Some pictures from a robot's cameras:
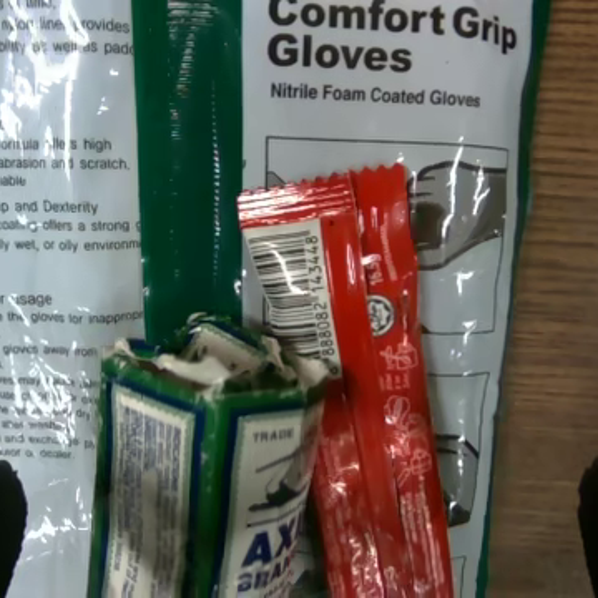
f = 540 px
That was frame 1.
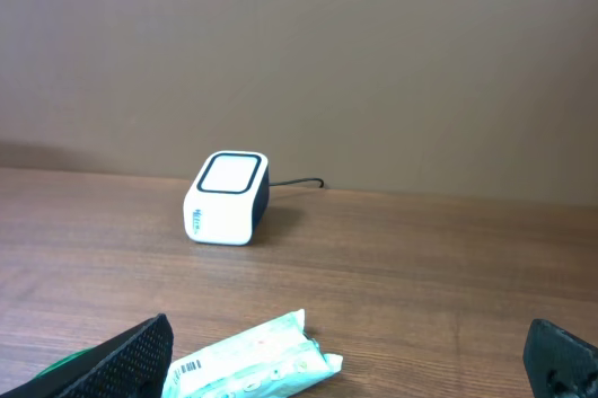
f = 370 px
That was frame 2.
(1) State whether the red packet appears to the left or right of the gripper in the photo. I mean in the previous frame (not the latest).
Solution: right
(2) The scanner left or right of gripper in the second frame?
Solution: left
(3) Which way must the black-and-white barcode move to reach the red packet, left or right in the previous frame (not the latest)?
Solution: right
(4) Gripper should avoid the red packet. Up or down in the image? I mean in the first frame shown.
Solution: down
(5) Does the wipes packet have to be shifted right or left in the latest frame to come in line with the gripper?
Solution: right
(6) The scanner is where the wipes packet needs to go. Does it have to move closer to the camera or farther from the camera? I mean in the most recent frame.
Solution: farther
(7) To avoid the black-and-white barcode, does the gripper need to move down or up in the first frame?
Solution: down
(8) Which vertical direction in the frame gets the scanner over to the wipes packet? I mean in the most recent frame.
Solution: down
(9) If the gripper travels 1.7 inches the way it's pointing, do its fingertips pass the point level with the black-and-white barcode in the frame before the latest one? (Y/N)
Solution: Y
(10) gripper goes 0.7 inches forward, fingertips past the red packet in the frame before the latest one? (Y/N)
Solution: N
